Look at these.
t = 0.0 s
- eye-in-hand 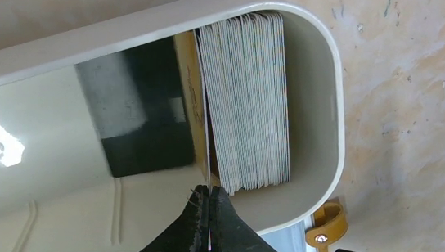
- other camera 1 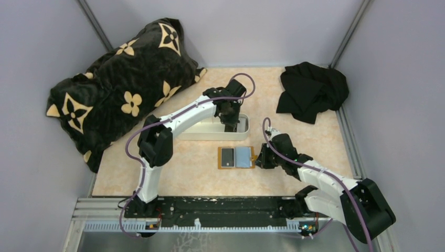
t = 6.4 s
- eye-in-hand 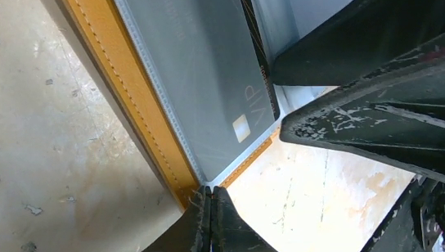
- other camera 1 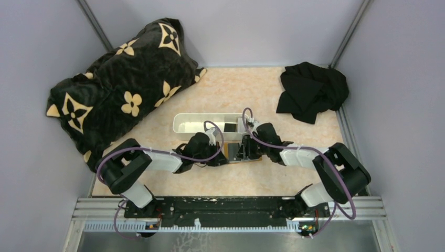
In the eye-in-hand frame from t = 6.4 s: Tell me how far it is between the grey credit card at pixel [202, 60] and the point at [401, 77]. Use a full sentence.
In the real scene, the grey credit card at pixel [202, 60] and the point at [401, 77] are separated by 7.0 cm, point to point.
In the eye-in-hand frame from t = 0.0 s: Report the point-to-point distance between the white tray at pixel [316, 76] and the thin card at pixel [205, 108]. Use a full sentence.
distance from the white tray at pixel [316, 76] to the thin card at pixel [205, 108] is roughly 5.0 cm
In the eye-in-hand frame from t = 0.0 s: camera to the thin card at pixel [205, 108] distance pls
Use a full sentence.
The z-distance from the camera to the thin card at pixel [205, 108] is 15.8 cm.
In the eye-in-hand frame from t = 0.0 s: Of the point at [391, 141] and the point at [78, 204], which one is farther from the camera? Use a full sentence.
Between the point at [78, 204] and the point at [391, 141], the more distant from the lens is the point at [391, 141].
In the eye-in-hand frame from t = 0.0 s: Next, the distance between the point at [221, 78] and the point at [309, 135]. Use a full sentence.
The distance separating the point at [221, 78] and the point at [309, 135] is roughly 5.3 cm.
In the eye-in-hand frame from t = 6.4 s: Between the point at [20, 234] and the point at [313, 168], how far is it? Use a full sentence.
The point at [20, 234] lies at a distance from the point at [313, 168] of about 15.8 cm.
